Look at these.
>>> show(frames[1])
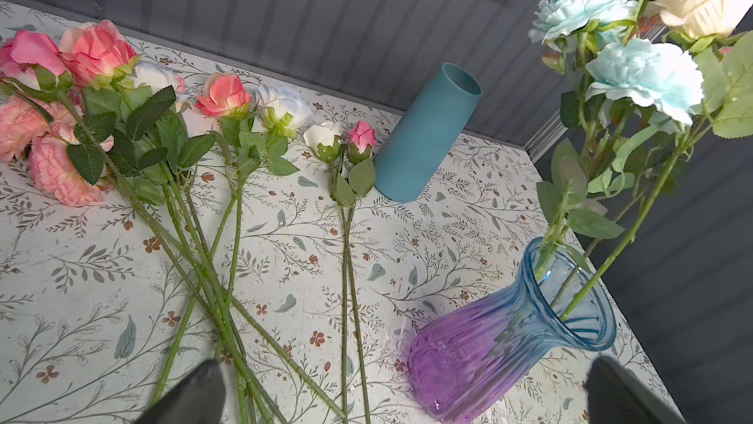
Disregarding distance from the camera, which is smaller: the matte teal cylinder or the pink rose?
pink rose
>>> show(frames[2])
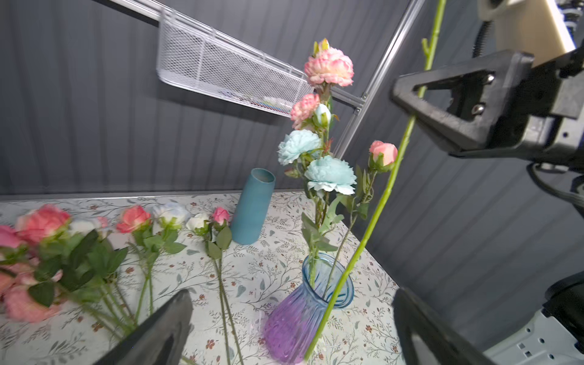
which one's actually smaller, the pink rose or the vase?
pink rose
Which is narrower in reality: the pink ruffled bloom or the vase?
pink ruffled bloom
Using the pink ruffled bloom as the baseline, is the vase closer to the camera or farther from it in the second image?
farther
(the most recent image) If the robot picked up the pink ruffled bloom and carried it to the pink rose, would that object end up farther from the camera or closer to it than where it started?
farther
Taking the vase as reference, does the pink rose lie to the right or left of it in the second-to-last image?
left
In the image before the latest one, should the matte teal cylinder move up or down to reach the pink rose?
up
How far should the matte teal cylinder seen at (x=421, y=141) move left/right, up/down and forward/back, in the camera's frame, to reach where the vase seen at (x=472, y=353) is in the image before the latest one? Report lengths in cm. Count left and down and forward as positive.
-4.3, 21.1, -17.6
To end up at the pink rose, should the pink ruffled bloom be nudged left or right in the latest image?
left
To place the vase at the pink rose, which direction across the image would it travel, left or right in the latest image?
left
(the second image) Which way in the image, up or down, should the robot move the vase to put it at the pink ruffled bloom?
up
